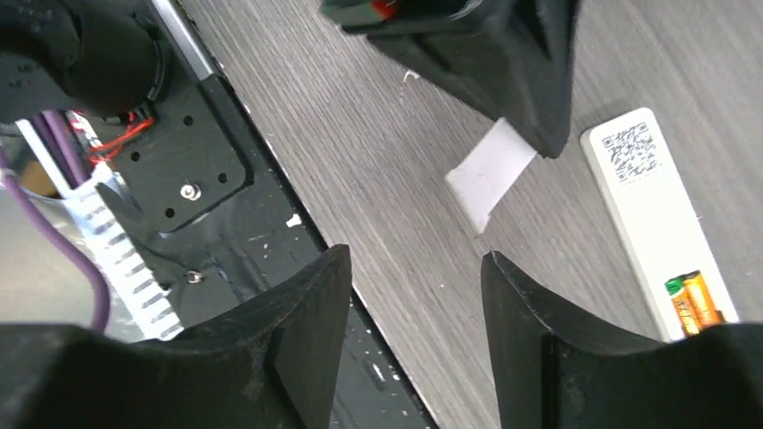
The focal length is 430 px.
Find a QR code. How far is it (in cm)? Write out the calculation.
Pixel: (630, 145)
Edge pixels: (623, 130), (642, 176)
Size in pixels = √((642 - 623)² + (176 - 130)²) = 50 px
True size ≈ 2.6 cm
Distance from the camera = focal length · true size / size in pixels = 430 · 2.6 / 50 = 22.4 cm
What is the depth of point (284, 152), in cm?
26.2
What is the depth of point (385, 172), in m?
0.26
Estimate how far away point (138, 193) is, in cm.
26.1
